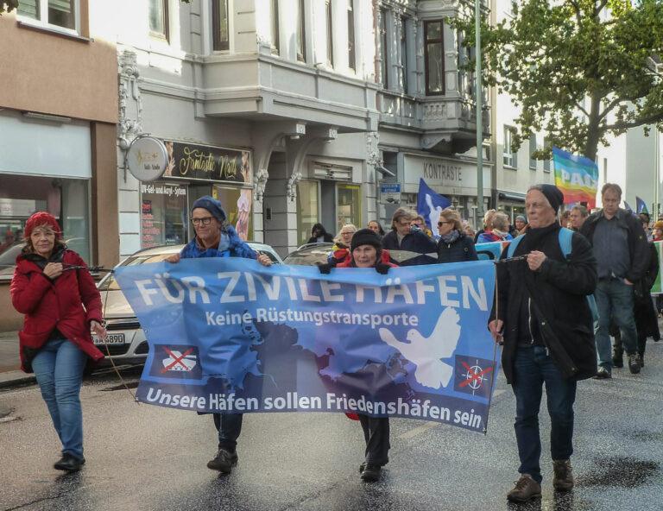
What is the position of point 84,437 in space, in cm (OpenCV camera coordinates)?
(-193, 142, 869)

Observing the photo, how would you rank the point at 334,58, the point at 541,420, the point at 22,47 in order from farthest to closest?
the point at 334,58 → the point at 22,47 → the point at 541,420

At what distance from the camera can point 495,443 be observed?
8.12m

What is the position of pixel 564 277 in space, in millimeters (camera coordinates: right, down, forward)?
(1300, 123, 6230)

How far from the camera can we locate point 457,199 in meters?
37.0

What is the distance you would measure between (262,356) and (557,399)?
1930 millimetres

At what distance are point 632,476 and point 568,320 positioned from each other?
4.29 ft

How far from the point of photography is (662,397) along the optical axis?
10344mm

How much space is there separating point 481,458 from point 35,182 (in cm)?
1303

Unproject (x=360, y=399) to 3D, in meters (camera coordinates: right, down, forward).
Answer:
(0.18, 0.90, 7.00)

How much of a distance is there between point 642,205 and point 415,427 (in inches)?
983

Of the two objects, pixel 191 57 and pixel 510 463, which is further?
pixel 191 57

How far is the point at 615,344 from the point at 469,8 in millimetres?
24378

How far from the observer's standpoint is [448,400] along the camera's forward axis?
22.3ft

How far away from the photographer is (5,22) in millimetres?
17812

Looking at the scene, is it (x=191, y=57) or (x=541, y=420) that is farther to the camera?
(x=191, y=57)

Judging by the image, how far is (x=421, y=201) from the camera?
20688 millimetres

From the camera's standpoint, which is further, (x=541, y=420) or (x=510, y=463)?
(x=541, y=420)

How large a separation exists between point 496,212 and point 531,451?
1170cm

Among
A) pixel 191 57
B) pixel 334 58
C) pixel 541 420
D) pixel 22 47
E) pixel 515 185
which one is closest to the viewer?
pixel 541 420

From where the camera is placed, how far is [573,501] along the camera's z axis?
634 centimetres

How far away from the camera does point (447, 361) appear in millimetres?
6832

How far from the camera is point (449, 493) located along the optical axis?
21.5ft
